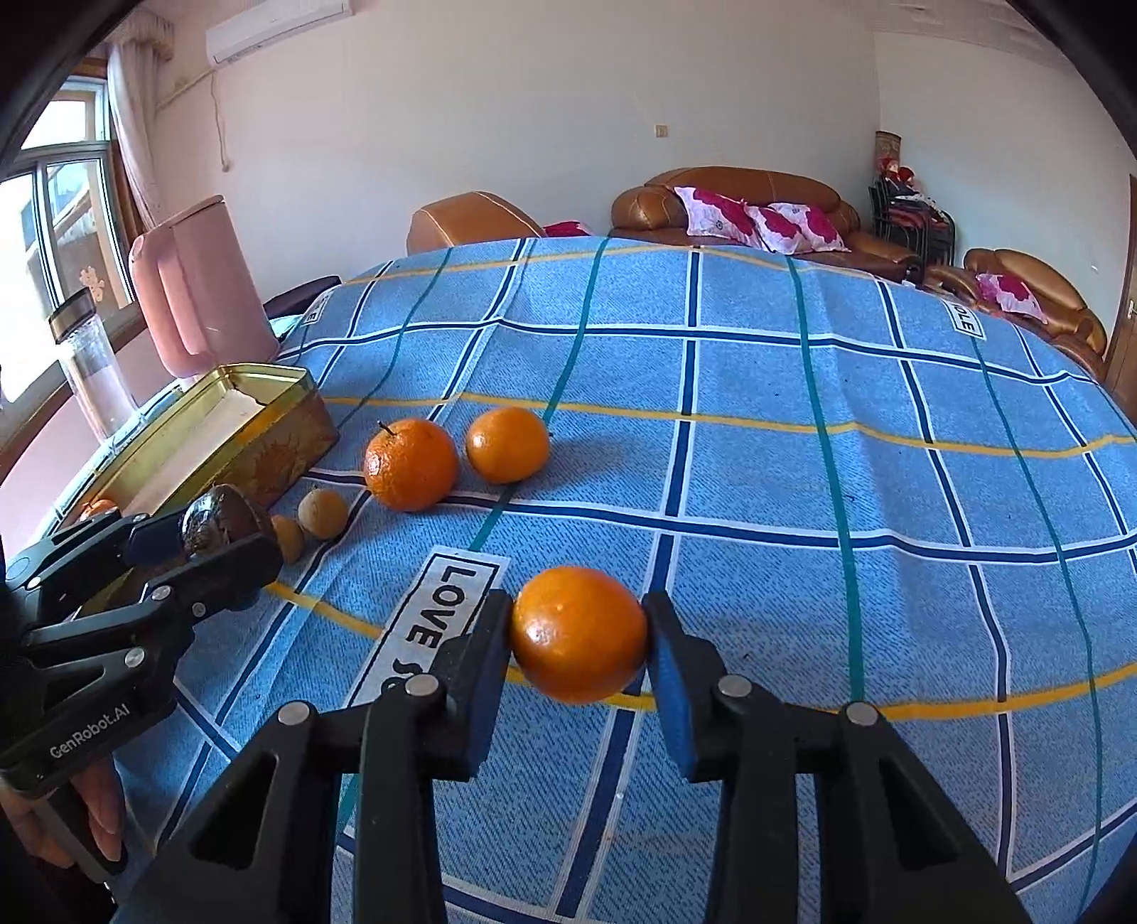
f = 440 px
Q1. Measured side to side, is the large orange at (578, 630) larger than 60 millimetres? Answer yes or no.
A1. No.

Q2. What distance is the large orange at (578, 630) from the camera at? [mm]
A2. 94 millimetres.

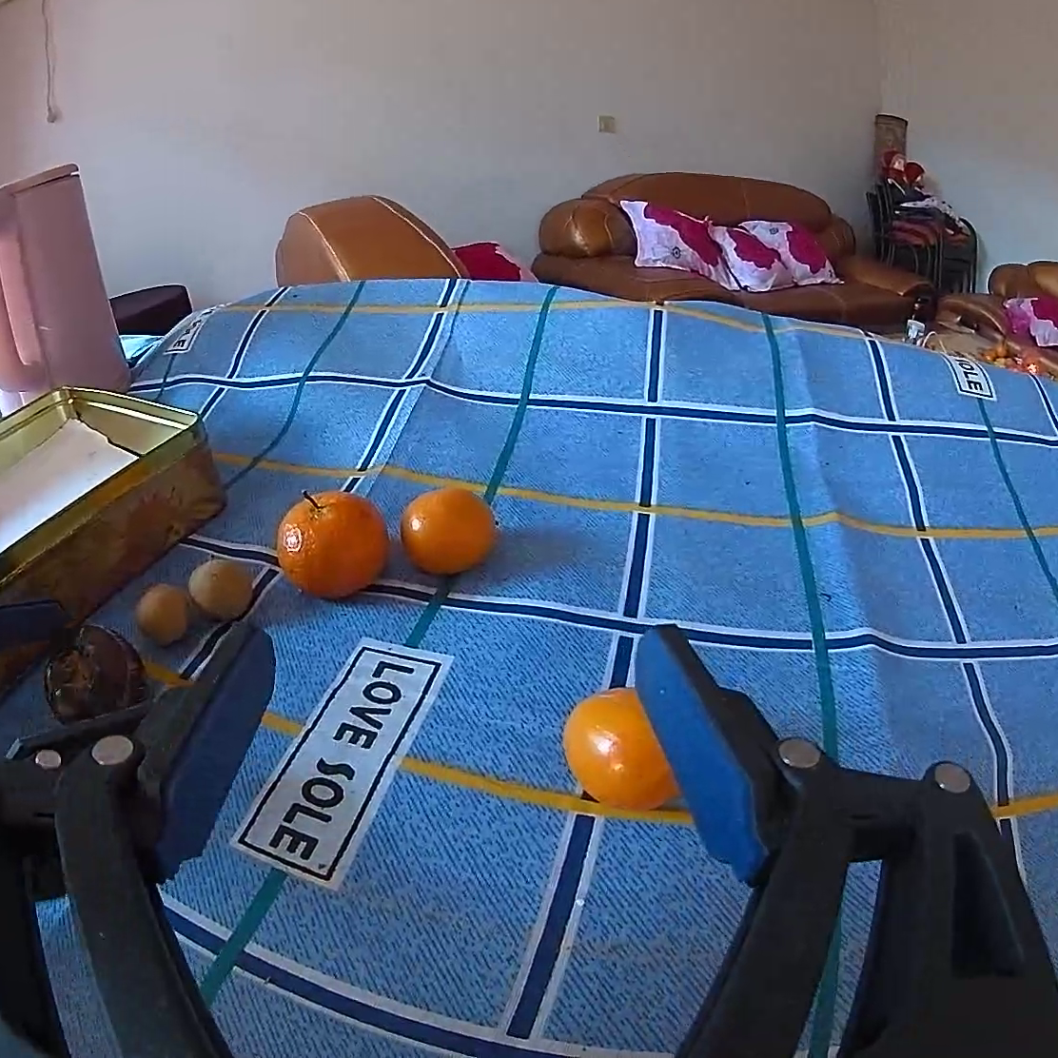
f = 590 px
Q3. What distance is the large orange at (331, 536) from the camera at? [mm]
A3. 227 millimetres.

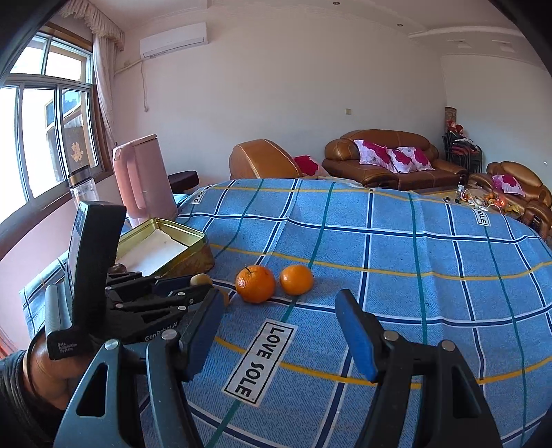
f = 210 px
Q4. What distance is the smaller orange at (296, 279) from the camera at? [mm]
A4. 239 millimetres.

